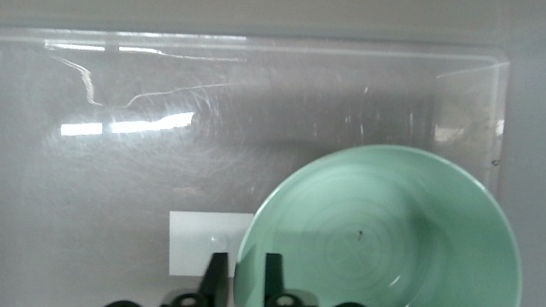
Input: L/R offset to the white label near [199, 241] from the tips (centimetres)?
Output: left by 2.7 centimetres
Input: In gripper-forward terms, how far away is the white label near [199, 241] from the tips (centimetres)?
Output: 3.3 centimetres
